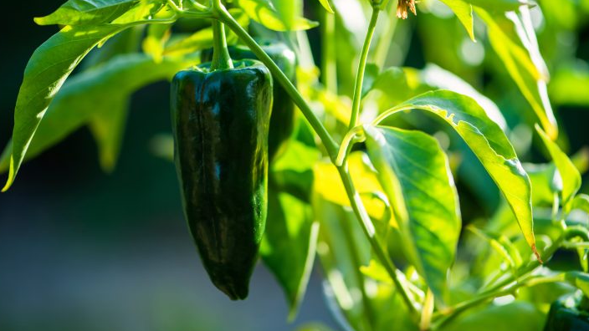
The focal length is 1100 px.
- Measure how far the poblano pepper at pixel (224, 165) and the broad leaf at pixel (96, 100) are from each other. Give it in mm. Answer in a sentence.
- I'd say 155 mm.
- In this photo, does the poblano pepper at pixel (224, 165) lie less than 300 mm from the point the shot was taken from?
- No
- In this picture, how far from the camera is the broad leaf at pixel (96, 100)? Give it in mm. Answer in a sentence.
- I'd say 633 mm.
